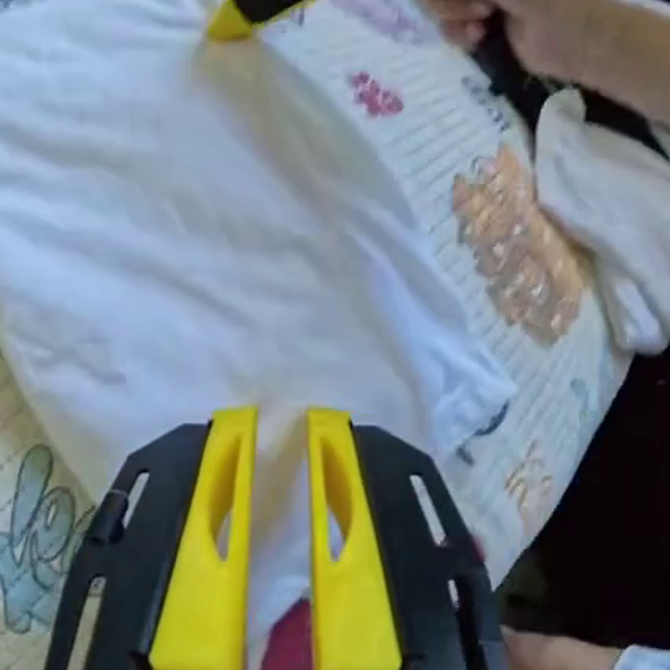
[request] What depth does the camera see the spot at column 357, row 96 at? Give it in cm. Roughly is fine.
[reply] around 27 centimetres
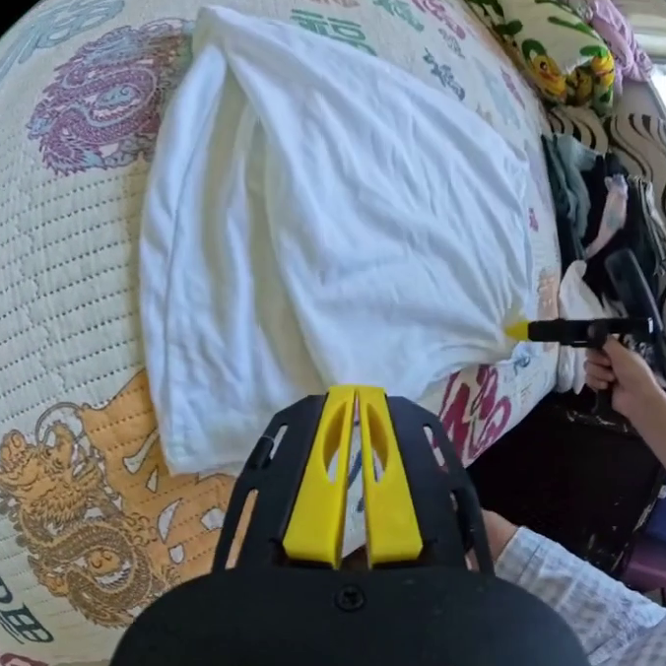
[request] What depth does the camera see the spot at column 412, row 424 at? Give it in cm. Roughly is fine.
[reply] around 9 centimetres
